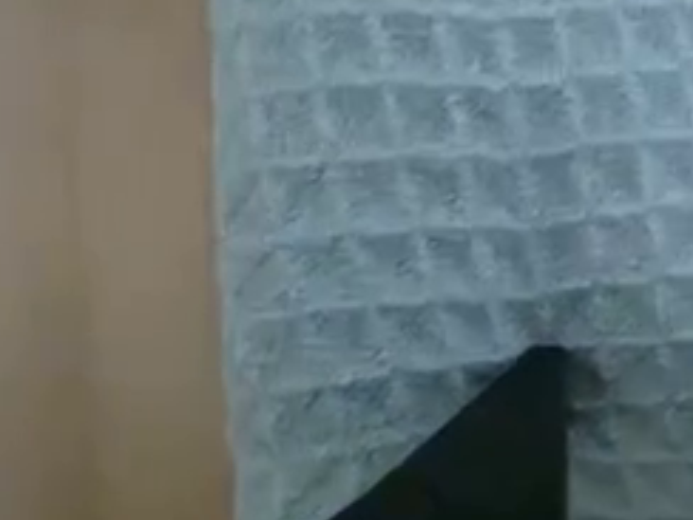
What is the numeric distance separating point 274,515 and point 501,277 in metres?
0.036

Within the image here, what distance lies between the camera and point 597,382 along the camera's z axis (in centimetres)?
10.4

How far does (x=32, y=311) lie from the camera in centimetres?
11.7

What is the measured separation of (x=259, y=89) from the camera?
0.110m

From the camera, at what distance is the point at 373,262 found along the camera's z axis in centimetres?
10.6

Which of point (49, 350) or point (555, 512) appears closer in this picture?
point (555, 512)

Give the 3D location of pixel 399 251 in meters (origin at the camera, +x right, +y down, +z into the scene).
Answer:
(0.006, -0.001, 0.106)

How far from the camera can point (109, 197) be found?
4.60 inches

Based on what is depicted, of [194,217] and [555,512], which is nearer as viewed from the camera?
[555,512]

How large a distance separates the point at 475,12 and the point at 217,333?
49mm

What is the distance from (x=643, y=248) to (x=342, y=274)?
3.5cm

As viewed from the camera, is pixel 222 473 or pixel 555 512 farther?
pixel 222 473

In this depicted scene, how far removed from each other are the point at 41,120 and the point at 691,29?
0.256 feet

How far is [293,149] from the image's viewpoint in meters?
0.108

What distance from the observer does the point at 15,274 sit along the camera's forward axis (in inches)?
4.60

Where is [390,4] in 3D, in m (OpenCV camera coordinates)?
(0.005, -0.030, 0.108)

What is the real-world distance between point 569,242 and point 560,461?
2.8 centimetres

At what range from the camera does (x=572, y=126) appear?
0.107 metres

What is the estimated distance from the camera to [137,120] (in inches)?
4.63

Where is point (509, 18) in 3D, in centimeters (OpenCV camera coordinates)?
(1.9, -2.9, 10.8)

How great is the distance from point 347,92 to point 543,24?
0.025m
